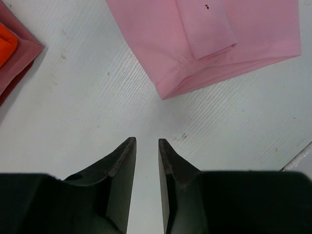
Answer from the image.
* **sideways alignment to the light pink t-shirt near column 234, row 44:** right: 99 millimeters
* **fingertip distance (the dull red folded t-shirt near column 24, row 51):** 187 millimeters
